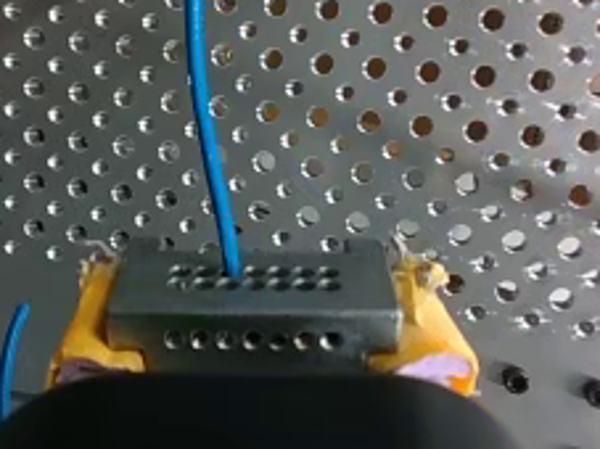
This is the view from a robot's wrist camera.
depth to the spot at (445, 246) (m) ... 0.33
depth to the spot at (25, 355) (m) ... 0.37
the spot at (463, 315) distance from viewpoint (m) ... 0.34
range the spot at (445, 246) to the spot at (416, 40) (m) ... 0.08
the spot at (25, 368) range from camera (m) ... 0.37
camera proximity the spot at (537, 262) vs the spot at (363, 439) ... spot at (363, 439)
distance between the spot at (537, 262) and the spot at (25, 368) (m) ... 0.24
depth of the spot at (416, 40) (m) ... 0.32
